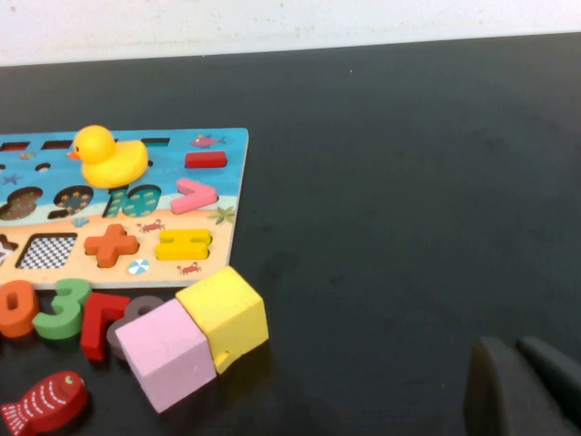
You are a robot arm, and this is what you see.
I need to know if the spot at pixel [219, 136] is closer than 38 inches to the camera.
Yes
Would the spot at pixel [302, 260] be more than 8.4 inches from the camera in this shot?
Yes
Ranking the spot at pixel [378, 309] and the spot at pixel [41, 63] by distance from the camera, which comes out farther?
The spot at pixel [41, 63]
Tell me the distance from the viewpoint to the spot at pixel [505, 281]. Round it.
12 inches
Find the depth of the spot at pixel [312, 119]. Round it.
17 inches
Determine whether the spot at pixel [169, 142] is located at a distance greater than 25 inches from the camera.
No
